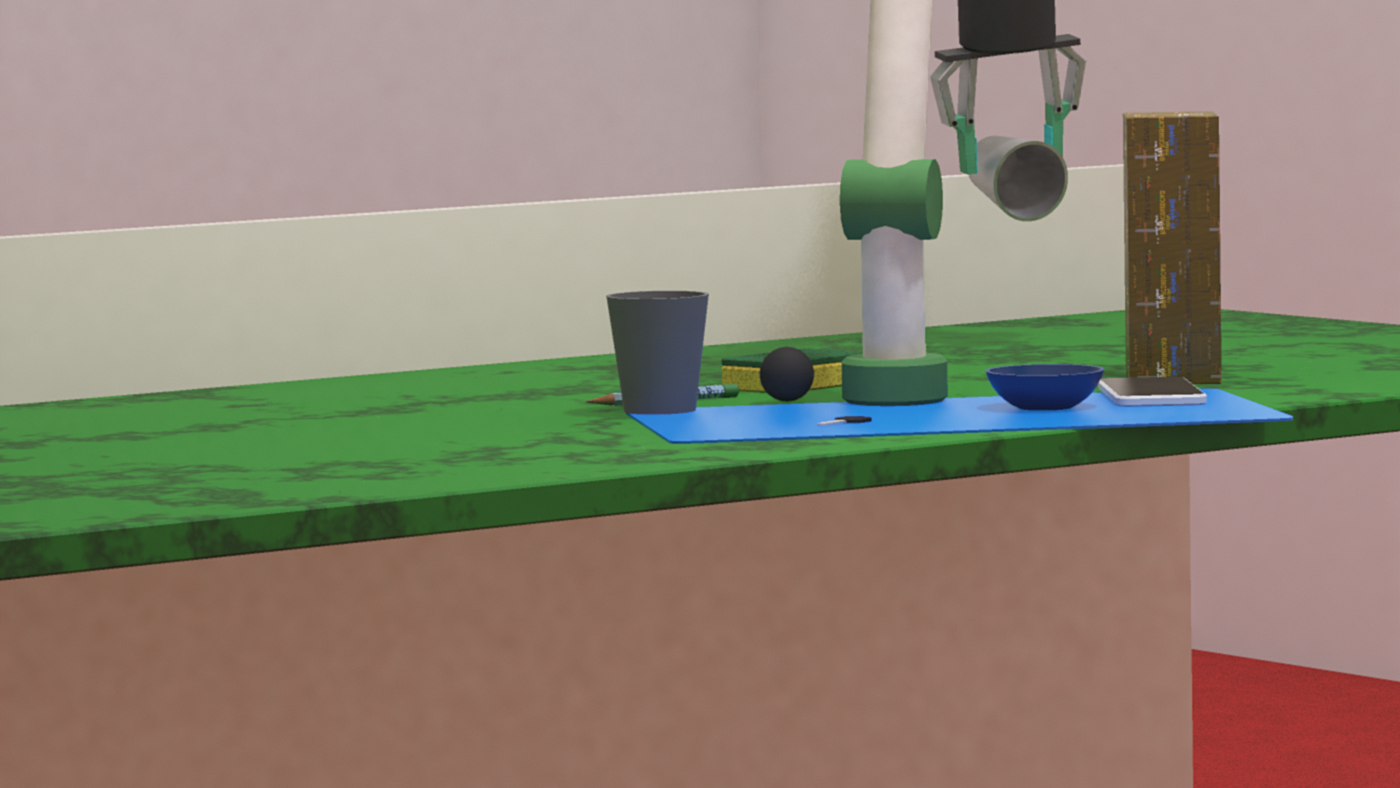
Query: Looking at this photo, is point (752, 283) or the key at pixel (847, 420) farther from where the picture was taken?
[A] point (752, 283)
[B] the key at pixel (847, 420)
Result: [A] point (752, 283)
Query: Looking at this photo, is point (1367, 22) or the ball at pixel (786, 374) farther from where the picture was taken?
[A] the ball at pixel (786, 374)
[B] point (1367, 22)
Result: [B] point (1367, 22)
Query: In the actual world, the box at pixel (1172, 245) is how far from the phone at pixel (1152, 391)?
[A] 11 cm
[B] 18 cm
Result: [B] 18 cm
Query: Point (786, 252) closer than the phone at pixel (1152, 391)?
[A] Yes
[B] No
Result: [B] No
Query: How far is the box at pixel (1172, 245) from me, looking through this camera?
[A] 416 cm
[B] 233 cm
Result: [A] 416 cm
